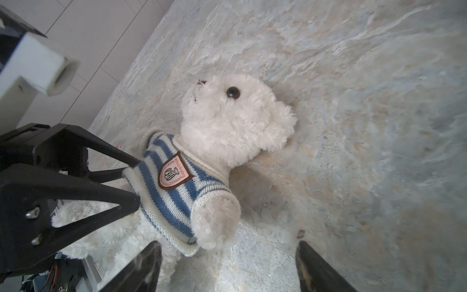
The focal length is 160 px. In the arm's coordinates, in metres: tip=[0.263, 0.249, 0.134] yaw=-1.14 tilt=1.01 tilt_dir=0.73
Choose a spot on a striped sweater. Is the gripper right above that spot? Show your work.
Striped sweater: at (169, 179)
Spot straight below the gripper: (267, 248)
Offset right in the image ≈ -0.077 m
Offset up in the image ≈ 0.063 m
Image right, in the arm's axes = (cos(yaw), sin(yaw)) = (cos(-1.14), sin(-1.14)) = (0.418, -0.909)
Image up, in the arm's axes = (-sin(yaw), cos(yaw)) = (0.909, 0.418)
Move = offset right · image right + offset up · image up = -0.077 · (0.418, -0.909) + 0.063 · (0.909, 0.418) = (0.025, 0.096) m
Target = tip + move = (0.263, 0.249) + (0.025, 0.096) = (0.288, 0.345) m
Length of the move = √(0.025² + 0.096²) = 0.099 m
Lined up (within 0.02 m)? 0.099 ≥ 0.02, so no
